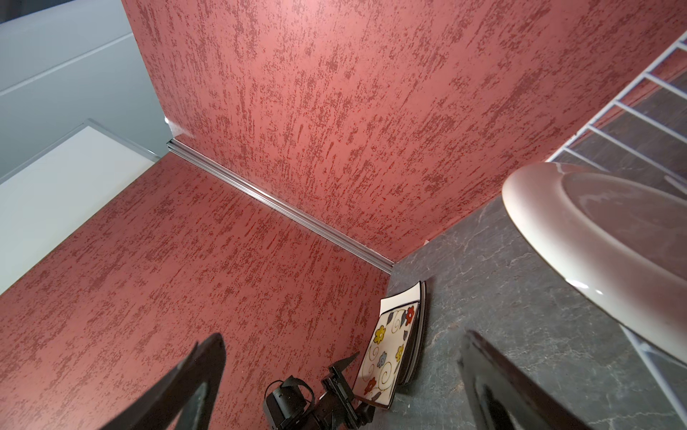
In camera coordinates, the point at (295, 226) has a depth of 36.4 in.
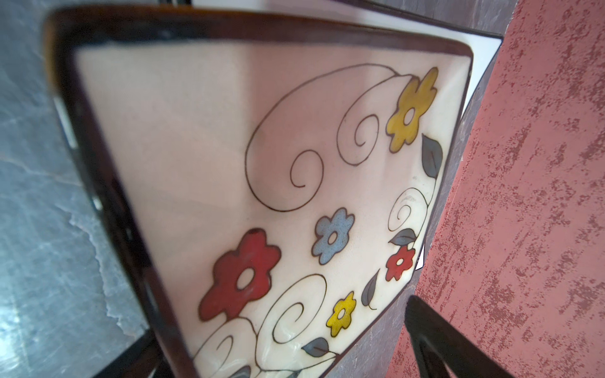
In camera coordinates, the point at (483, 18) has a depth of 8.4 in.
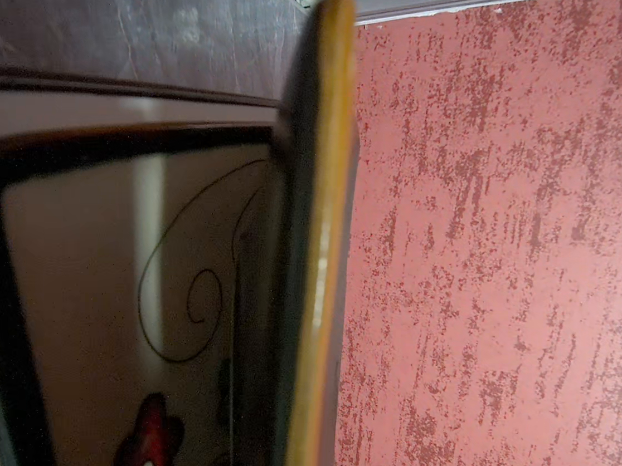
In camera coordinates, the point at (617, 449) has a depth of 15.2 in.
